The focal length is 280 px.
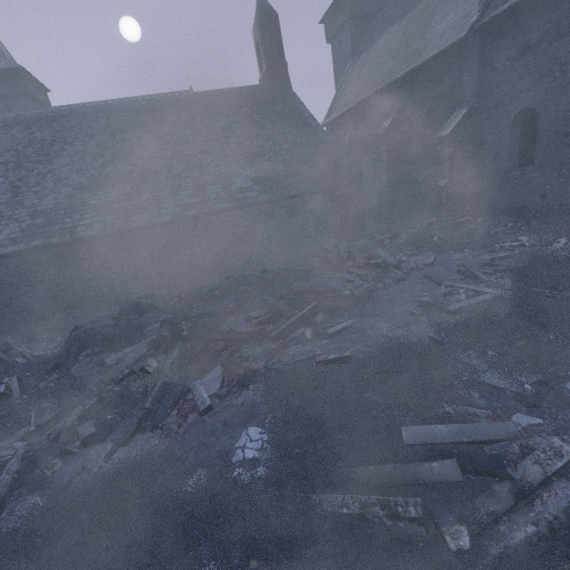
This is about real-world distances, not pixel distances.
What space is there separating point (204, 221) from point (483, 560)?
11.7 meters

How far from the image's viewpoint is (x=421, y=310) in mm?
6172

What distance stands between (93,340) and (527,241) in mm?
12551

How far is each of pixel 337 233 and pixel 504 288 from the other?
314 inches

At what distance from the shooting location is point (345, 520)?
259 centimetres

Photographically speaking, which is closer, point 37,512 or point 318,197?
point 37,512

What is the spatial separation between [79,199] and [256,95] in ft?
35.6

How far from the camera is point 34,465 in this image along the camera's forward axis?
414 centimetres

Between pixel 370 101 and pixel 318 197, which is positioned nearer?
pixel 318 197

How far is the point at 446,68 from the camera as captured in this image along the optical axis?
38.9ft

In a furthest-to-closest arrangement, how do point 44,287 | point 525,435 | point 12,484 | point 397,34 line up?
point 397,34 > point 44,287 > point 12,484 > point 525,435

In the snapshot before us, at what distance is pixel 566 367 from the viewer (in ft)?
12.3

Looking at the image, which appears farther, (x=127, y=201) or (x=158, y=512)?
(x=127, y=201)

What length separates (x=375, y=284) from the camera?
7.89 m

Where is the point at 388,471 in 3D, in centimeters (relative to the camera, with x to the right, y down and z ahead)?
(100, 180, 274)

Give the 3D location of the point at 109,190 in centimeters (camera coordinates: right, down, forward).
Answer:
(-725, -393, 1180)

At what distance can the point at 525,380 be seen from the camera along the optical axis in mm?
3908

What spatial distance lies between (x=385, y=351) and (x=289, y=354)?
179 centimetres

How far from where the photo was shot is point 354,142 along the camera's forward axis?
61.9 feet

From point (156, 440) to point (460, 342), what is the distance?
202 inches

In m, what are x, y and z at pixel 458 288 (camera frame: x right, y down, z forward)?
(4.10, 0.07, 6.74)

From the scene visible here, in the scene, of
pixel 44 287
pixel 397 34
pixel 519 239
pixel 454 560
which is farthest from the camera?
pixel 397 34

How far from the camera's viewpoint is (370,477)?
8.93ft
